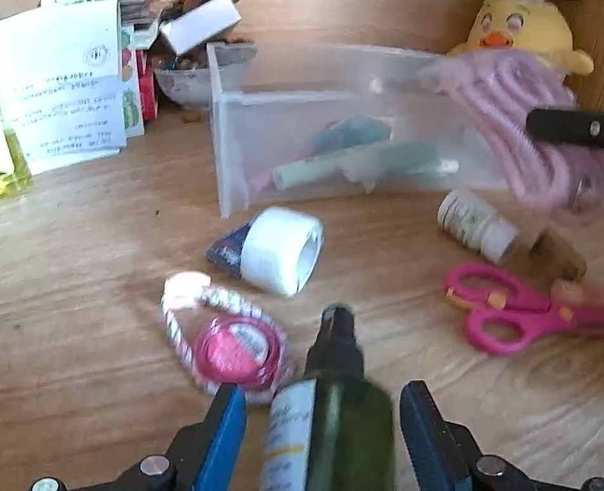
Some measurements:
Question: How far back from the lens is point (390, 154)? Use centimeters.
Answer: 24.5

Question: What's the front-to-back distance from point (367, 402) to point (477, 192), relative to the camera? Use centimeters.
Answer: 17.9

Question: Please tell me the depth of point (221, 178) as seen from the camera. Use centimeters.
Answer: 22.0

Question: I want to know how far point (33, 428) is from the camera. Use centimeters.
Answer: 12.4

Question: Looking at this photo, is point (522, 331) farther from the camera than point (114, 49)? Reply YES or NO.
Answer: NO

